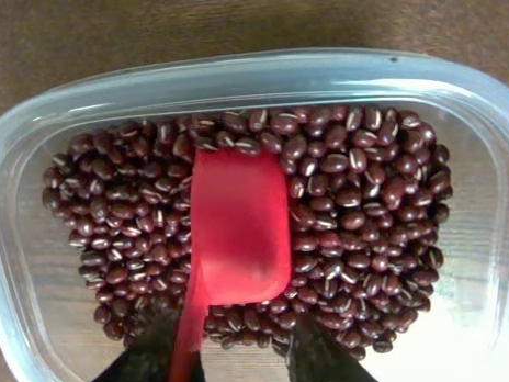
Query: Find the gripper displacement, left-right and up-down in the camera view, that aligns it with the scoop. [m]
Result: Left: 0.000 m / up: 0.008 m
Query: How far forward along the gripper's axis does the scoop sit relative to the gripper's fingertips (m)?
Result: About 0.013 m
